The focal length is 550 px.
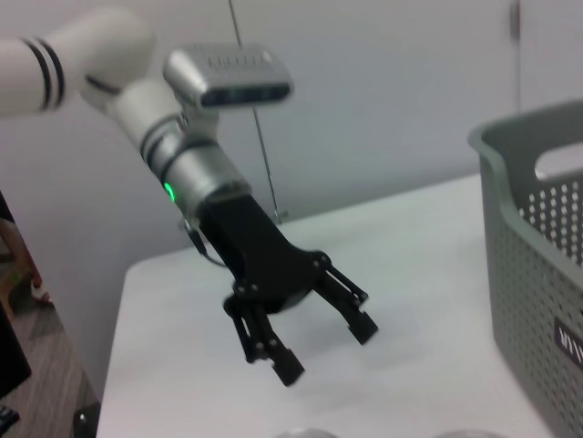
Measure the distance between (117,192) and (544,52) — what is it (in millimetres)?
608

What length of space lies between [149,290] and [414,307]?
33.5 centimetres

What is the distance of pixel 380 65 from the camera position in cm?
76.1

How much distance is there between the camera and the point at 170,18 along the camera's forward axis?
716mm

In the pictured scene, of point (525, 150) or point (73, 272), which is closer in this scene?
point (525, 150)

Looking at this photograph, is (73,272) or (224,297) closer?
(224,297)

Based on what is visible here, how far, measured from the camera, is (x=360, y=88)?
0.77 m

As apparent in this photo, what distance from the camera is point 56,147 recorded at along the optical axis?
0.77 meters

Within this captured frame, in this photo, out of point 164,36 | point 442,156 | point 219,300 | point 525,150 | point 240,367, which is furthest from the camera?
point 442,156

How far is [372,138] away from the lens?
2.655 ft

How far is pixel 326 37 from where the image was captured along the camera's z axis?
29.09 inches

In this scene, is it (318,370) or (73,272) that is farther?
(73,272)

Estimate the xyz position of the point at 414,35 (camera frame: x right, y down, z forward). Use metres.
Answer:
(0.158, -0.250, 0.745)

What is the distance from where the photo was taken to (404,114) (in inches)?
31.33

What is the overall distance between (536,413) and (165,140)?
0.35 meters

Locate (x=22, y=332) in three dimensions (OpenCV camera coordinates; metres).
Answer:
(-1.049, 0.423, 2.127)

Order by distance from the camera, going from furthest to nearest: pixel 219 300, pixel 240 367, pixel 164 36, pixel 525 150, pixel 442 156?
pixel 442 156 > pixel 164 36 > pixel 219 300 > pixel 240 367 > pixel 525 150

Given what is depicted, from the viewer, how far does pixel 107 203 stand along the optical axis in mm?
813

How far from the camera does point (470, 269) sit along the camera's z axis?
0.59m

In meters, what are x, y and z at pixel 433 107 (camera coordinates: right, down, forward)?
(0.195, -0.164, 0.793)

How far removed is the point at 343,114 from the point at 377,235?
19.6cm

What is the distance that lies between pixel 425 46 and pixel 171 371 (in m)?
0.53

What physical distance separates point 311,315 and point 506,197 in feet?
0.88
